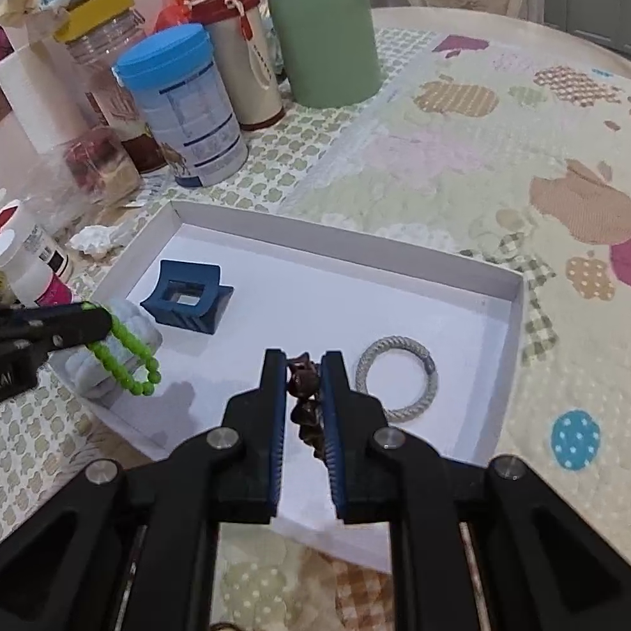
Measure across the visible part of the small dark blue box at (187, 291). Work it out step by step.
Actual size ≈ 5.4 cm
Opposite edges: (180, 327), (194, 263)
Apparent size = √((194 - 180)² + (327 - 263)²) = 66 px
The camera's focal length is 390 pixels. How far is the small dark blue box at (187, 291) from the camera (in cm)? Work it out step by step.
Distance = focal length · actual size / apparent size = 390 · 5.4 / 66 = 31.9 cm
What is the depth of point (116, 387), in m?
0.29
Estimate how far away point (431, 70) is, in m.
0.52
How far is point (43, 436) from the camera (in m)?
0.28
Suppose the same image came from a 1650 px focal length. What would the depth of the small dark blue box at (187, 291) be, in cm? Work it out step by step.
Distance = focal length · actual size / apparent size = 1650 · 5.4 / 66 = 135.0 cm
